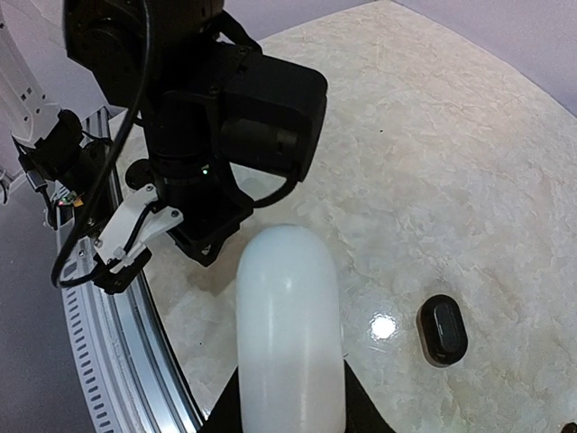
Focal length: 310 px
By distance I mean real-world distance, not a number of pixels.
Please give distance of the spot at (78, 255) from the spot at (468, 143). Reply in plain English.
Going straight from the spot at (78, 255) to the spot at (468, 143) covers 0.558m.
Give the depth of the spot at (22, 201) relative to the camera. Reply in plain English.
Relative to the camera, the spot at (22, 201) sits at a depth of 0.449m.
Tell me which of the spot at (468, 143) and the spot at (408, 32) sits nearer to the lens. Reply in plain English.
Checking the spot at (468, 143) against the spot at (408, 32), the one with less depth is the spot at (468, 143).
